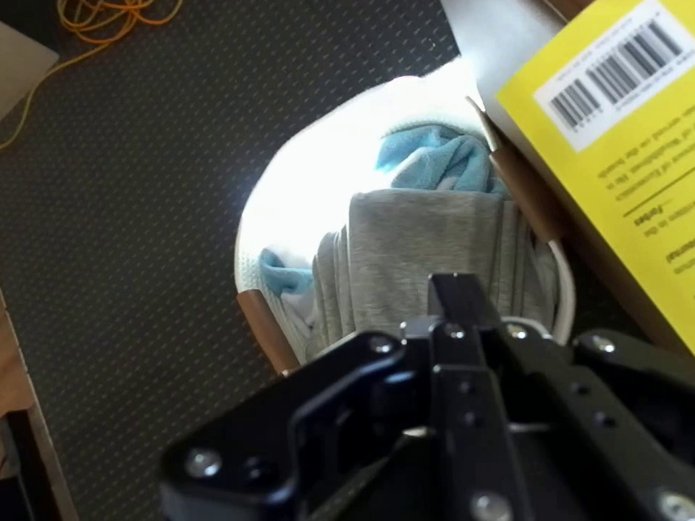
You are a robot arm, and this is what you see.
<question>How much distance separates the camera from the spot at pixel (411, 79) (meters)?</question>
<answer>0.648 m</answer>
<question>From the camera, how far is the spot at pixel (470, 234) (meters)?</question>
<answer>0.583 m</answer>
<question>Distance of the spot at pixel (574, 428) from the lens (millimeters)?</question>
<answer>87 mm</answer>
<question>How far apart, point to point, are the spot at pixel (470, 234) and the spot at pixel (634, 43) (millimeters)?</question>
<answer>418 mm</answer>
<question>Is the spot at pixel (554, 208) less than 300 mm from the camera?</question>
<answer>nope</answer>
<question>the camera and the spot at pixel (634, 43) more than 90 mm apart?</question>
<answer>yep</answer>
